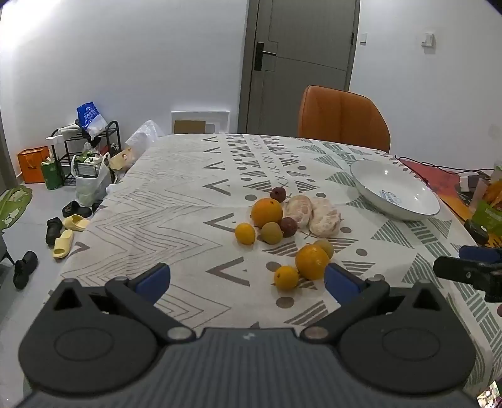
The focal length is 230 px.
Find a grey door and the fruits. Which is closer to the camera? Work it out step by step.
Grey door: at (301, 63), depth ≈ 151.5 cm
Fruits: at (282, 226), depth ≈ 29.2 cm
Depths: 29.2 < 151.5
Closer to the camera: fruits
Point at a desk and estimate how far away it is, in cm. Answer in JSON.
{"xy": [176, 195], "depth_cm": 35.1}
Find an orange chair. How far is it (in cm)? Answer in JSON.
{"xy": [341, 117], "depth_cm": 89.8}
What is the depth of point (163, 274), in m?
0.117
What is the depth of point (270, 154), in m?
0.503
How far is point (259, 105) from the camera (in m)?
1.696
